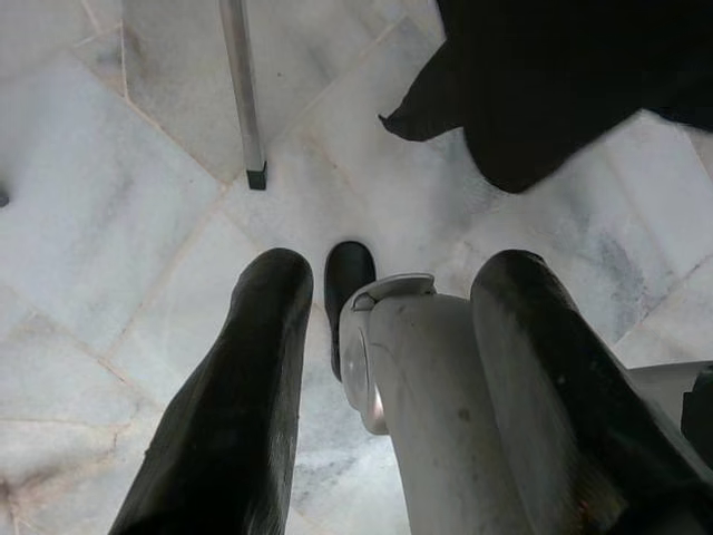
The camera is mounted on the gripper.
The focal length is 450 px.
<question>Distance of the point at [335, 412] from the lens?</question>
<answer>I'd say 622 mm.</answer>
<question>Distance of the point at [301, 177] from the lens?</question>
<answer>I'd say 599 mm.</answer>
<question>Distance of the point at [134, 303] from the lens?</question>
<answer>I'd say 593 mm.</answer>
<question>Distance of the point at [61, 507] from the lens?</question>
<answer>I'd say 604 mm.</answer>
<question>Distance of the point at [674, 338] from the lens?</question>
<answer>I'd say 676 mm.</answer>
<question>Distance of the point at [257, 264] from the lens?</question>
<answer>I'd say 95 mm.</answer>
